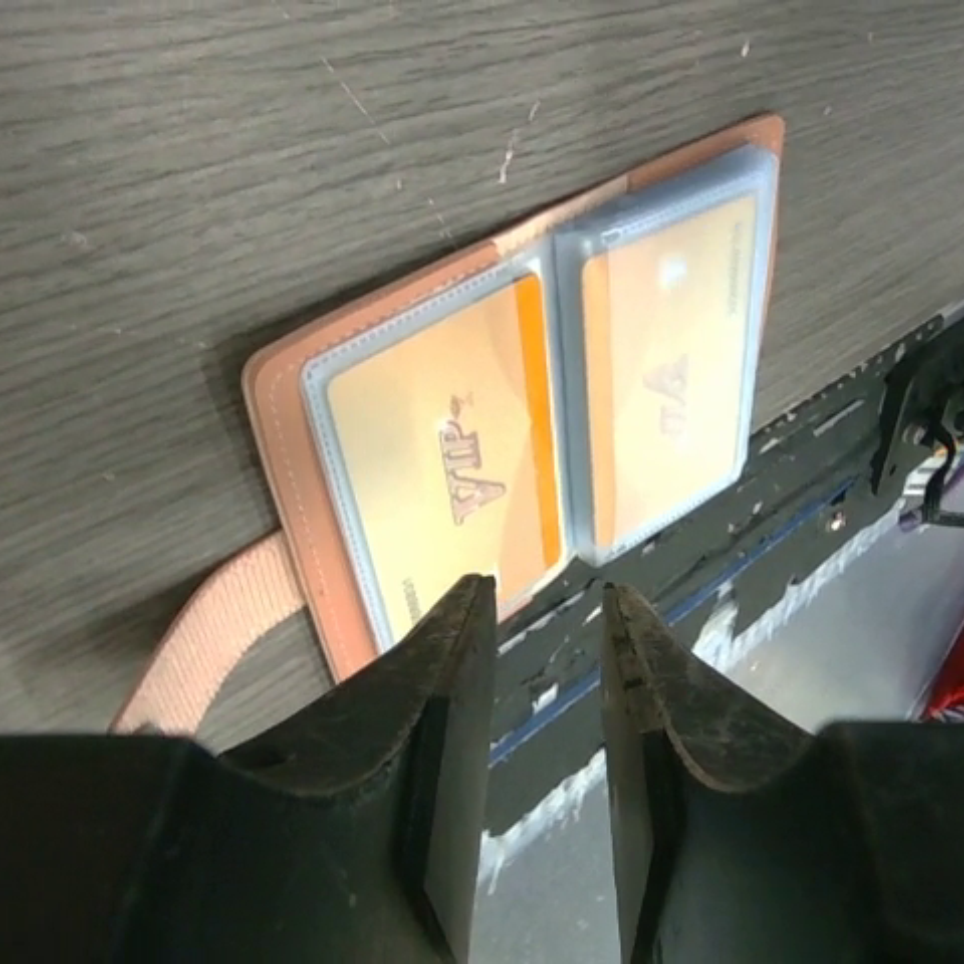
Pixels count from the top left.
If the gold card near (x=667, y=286) is dragged toward the tan-gold credit card near (x=430, y=396), which side of the gold card near (x=667, y=286) leads, left or right? Answer in JSON.
Answer:
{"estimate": "left"}
Suppose the gold card near (x=667, y=286) got nudged directly away from the tan-gold credit card near (x=430, y=396). Would it move to the left or right in the image? Answer in JSON.
Answer:
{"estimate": "right"}
